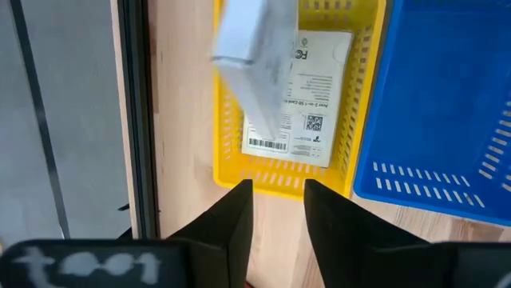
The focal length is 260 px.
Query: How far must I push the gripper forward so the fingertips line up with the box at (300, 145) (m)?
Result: Measured along the approach axis, the fingertips are short of the box at (300, 145) by 0.126 metres.
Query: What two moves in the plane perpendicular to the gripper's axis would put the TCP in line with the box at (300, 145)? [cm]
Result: To center the box at (300, 145) on the tool axis, the gripper moves 2.9 centimetres to the right and 2.4 centimetres down.
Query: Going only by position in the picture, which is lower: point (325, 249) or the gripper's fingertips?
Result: In the picture, point (325, 249) appears lower than the gripper's fingertips.
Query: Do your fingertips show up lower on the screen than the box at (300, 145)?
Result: Yes.
